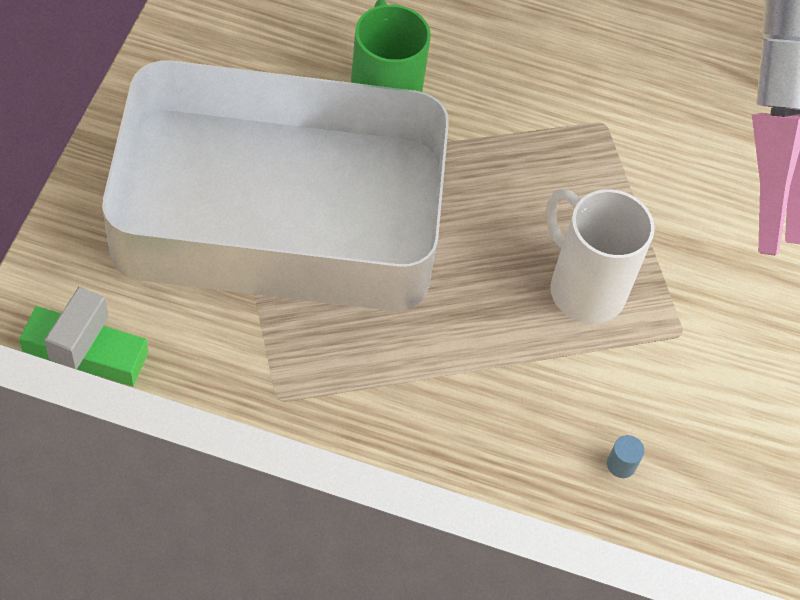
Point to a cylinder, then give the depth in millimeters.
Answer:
(625, 456), 1269 millimeters

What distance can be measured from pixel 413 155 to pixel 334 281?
0.632ft

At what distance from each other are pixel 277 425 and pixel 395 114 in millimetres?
338

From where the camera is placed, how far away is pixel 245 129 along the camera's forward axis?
1.452 metres

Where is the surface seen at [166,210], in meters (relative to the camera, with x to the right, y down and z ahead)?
(-0.222, -0.085, 1.395)

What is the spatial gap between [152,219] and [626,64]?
525 millimetres

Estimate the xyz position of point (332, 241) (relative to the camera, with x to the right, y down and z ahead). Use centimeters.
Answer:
(-6.4, -5.5, 139.2)

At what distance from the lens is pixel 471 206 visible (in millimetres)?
1431

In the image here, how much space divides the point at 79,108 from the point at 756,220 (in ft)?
4.826

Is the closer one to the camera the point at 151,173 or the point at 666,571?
the point at 666,571

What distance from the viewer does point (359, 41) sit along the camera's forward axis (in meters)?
1.382

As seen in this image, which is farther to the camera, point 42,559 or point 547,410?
point 547,410

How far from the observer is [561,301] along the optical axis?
136.8cm

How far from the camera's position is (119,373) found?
4.212 feet

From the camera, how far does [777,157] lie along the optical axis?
1068 mm

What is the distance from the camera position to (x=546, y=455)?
1299 millimetres

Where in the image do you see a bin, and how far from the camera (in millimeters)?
(277, 185), 1421 millimeters

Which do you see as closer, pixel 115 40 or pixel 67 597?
pixel 67 597

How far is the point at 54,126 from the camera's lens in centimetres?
255.1
